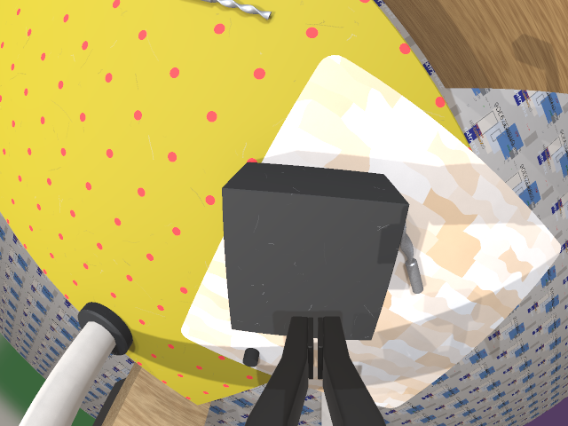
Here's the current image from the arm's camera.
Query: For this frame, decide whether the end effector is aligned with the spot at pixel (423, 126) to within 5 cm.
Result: no
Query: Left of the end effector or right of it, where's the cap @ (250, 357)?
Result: Left.
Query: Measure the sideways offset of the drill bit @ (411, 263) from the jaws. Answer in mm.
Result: It comes to 90 mm right.
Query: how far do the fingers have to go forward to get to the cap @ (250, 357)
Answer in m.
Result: Roughly 0.120 m.
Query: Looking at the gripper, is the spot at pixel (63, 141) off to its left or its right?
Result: Confirmed: left.
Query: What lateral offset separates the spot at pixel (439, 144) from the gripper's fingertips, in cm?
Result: From here, 10.4 cm right.
